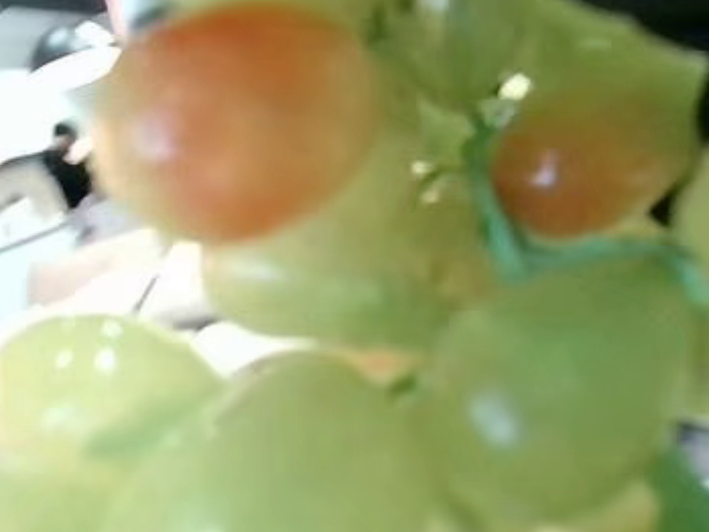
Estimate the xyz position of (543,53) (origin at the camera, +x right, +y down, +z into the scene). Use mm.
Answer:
(20, -22, 65)

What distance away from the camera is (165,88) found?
4.5cm

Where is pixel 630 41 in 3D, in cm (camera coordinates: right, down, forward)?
(3.1, -2.5, 7.0)

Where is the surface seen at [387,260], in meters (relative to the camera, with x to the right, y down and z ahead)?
(0.003, -0.001, 0.057)

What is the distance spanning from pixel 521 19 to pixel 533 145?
13 mm

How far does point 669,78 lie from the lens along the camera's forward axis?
5.9 cm

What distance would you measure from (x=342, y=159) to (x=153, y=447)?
2.7 cm

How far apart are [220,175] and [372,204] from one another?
0.048 ft

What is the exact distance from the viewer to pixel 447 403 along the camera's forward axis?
0.156ft

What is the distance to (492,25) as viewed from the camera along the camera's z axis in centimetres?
5.7

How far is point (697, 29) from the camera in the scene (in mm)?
171

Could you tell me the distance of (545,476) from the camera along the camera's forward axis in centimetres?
4.4

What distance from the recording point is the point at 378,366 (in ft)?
0.194

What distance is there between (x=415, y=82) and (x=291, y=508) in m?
0.036

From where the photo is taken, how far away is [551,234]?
0.056 m

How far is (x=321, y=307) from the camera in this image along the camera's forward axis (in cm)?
6.1

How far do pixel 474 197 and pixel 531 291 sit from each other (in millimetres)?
13

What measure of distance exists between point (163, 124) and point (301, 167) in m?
0.011
